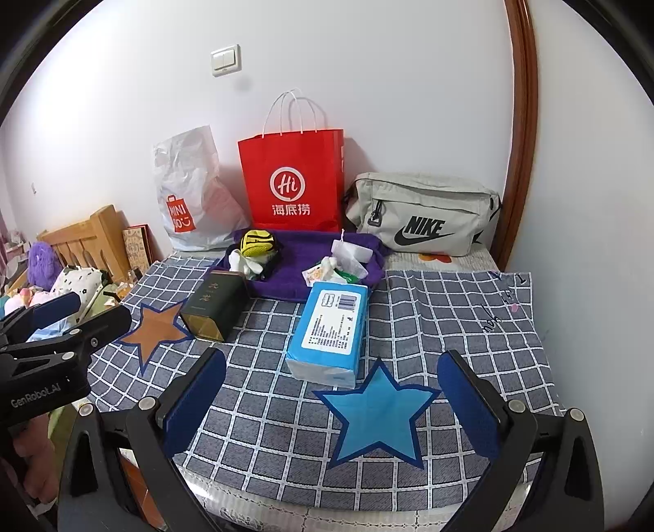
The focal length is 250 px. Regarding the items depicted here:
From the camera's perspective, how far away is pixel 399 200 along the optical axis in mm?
529

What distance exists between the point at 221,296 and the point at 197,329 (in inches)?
2.93

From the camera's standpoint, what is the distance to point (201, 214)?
0.529 meters

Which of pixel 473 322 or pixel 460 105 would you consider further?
pixel 460 105

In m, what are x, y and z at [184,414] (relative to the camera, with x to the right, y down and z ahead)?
(-0.051, 0.047, 0.067)

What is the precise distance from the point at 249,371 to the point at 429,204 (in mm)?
492

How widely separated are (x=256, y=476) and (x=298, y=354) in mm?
168

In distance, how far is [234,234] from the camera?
0.595 meters

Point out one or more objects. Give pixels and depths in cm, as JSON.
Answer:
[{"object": "purple towel", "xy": [303, 254], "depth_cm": 58.4}, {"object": "checked cloth", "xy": [450, 311], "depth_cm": 42.6}]

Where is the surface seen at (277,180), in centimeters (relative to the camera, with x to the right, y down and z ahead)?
(-12.8, -22.7, 54.6)

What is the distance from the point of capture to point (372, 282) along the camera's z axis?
439 millimetres

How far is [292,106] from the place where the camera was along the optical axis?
533 mm

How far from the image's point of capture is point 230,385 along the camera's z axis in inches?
12.73

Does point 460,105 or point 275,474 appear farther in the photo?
point 460,105

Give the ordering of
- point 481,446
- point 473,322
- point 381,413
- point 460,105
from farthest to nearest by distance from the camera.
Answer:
1. point 460,105
2. point 473,322
3. point 381,413
4. point 481,446

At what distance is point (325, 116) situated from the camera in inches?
21.45

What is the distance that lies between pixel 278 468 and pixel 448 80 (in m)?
0.831

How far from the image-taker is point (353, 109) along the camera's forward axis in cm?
52.8
